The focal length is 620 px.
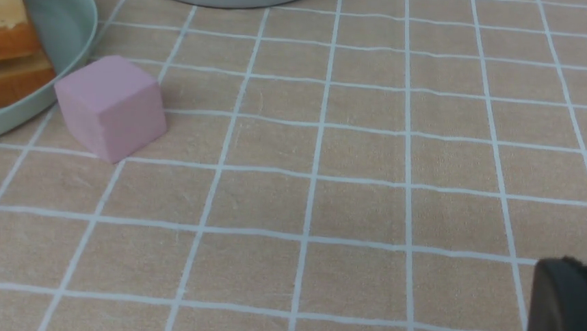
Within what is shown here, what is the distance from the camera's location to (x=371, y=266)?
27.4cm

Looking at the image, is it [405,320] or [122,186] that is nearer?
[405,320]

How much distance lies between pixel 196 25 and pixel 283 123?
0.111 metres

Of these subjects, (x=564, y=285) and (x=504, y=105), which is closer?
(x=564, y=285)

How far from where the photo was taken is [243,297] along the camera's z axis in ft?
0.863

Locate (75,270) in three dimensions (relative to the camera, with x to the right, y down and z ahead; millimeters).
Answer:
(-92, 44, 272)

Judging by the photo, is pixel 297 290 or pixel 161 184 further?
pixel 161 184

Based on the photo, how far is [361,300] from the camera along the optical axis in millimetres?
262

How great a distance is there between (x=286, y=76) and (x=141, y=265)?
151 mm

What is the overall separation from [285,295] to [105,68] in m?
0.146

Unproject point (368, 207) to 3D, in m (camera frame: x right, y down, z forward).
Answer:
(0.036, 0.020, 0.299)

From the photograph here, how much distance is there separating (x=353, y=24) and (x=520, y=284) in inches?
8.51

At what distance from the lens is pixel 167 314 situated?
25.7 cm

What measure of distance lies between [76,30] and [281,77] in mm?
128

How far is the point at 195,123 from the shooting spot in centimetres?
34.1

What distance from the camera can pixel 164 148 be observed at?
327 mm

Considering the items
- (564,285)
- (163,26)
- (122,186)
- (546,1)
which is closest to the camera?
(564,285)

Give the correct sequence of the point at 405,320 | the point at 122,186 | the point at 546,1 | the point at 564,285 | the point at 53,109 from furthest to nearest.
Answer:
the point at 546,1
the point at 53,109
the point at 122,186
the point at 405,320
the point at 564,285

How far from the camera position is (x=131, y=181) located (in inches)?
12.17

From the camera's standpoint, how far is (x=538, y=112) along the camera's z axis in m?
0.353

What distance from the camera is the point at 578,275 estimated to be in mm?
98

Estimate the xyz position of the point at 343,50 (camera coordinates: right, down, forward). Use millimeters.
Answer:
(32, -73, 394)

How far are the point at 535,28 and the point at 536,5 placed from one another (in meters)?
0.031
